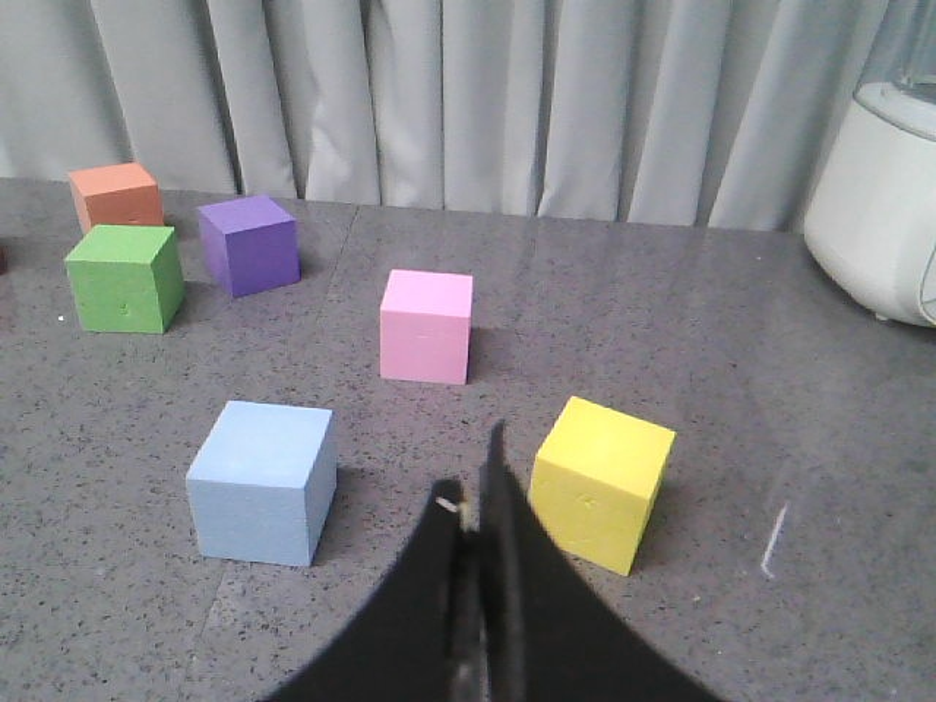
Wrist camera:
- What is the Euclidean distance from the gripper fingertips to the yellow cube?
[A] 58.0 cm
[B] 12.6 cm
[C] 124.3 cm
[D] 27.0 cm
- D
